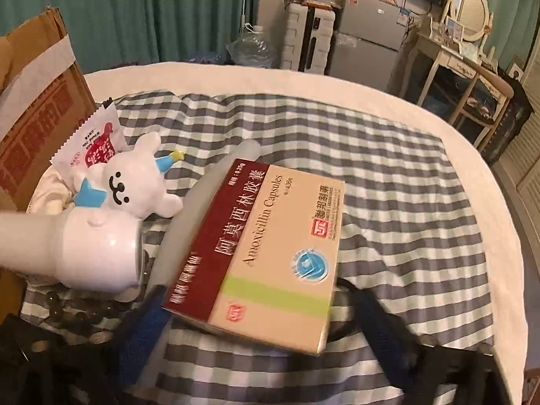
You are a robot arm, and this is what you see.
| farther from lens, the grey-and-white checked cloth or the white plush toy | the white plush toy |
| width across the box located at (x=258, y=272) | 6.9 centimeters |
